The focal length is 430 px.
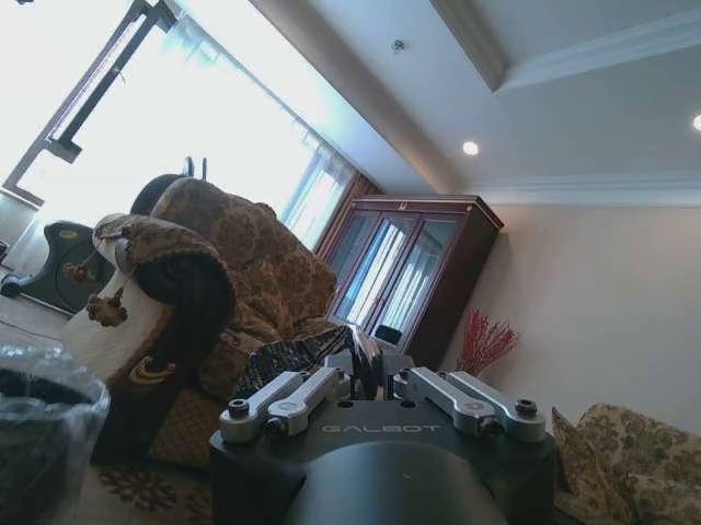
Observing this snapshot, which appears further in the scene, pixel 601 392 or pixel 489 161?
pixel 489 161

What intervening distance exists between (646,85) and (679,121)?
12.97 inches

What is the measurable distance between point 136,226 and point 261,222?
910mm

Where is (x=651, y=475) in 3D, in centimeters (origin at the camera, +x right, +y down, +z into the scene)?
(133.9, 91.8, 187.2)

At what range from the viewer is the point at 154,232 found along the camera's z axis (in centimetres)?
117.9

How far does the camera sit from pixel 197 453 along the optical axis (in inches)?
53.01

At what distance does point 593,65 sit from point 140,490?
2.839 metres

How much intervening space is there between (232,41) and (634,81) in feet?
9.227

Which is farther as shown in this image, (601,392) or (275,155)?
(275,155)

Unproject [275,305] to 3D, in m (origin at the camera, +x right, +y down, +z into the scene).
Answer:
(-0.324, 0.181, 1.981)

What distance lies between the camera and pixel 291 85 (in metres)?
3.610

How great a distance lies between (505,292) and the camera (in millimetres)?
3262

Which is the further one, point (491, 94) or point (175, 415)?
point (491, 94)

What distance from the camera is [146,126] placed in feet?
11.380

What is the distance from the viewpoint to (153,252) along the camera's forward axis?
115.0cm

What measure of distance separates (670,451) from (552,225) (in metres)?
1.787

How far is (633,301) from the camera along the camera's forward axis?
261.1cm

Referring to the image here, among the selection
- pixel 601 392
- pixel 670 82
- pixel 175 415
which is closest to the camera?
pixel 175 415

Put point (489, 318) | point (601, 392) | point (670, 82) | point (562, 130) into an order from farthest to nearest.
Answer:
point (489, 318) > point (562, 130) > point (601, 392) > point (670, 82)

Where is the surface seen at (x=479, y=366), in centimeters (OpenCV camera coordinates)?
(91.2, 68.9, 293.9)

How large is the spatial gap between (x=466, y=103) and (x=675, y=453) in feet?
8.016

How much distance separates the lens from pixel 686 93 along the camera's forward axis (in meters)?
2.240

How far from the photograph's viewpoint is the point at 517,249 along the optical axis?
11.104 feet
